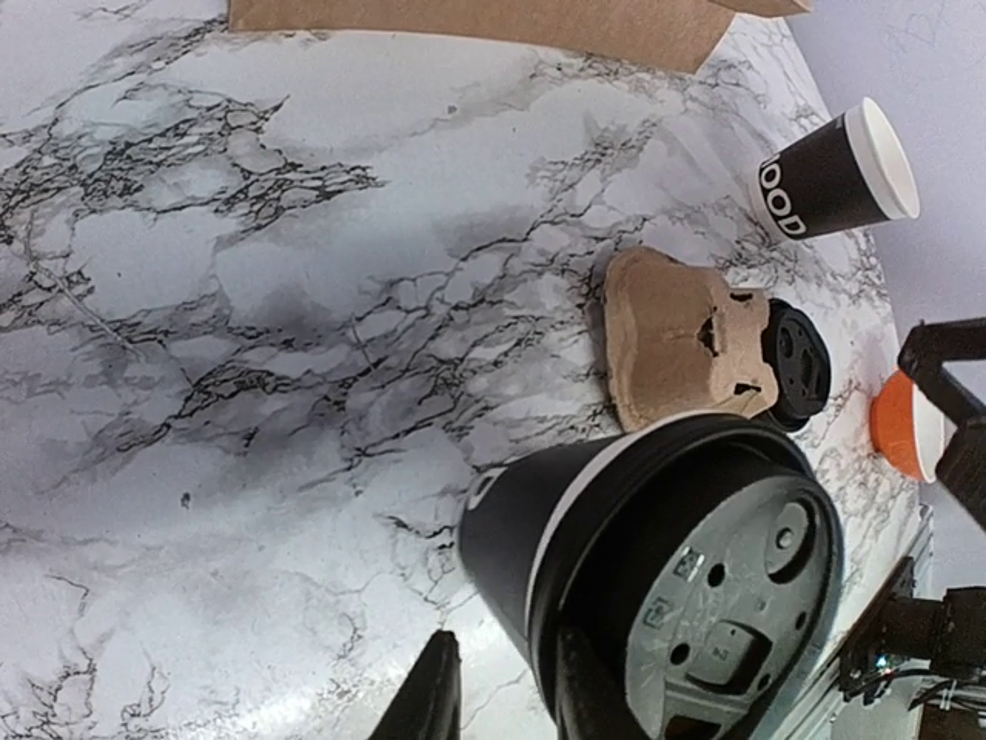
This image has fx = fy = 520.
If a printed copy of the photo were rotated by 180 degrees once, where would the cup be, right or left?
left
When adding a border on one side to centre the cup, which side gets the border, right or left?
right
